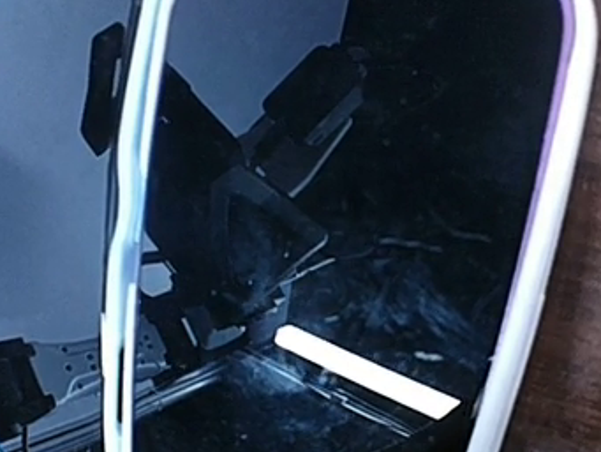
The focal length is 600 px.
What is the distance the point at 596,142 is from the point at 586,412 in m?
0.040

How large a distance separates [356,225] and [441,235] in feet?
0.045

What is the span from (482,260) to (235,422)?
5.6 cm

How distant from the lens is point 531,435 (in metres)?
0.084

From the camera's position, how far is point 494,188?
7.7 cm

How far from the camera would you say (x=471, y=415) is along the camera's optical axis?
81mm

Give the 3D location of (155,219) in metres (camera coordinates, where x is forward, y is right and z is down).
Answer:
(0.112, -0.027, -0.001)

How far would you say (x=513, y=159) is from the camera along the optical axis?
0.076m

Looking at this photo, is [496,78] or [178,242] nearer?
[496,78]

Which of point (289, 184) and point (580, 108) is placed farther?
point (289, 184)

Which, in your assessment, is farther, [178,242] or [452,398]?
[178,242]

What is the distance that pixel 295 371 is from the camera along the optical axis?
98 millimetres

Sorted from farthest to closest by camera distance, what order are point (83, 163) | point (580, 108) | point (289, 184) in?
point (83, 163)
point (289, 184)
point (580, 108)

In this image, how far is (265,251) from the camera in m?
0.100

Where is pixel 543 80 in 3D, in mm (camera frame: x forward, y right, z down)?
(72, 32, -19)

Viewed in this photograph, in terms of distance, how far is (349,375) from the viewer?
0.092 meters

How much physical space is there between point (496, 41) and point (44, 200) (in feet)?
0.349

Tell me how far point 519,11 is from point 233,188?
5.5cm

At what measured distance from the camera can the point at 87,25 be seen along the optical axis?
4.74 inches

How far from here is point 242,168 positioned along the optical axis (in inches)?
3.96

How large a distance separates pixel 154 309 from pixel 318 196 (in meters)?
0.043

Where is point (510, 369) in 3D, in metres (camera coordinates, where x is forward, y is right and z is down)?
(0.078, 0.029, 0.020)

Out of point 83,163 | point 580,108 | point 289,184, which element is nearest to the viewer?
point 580,108
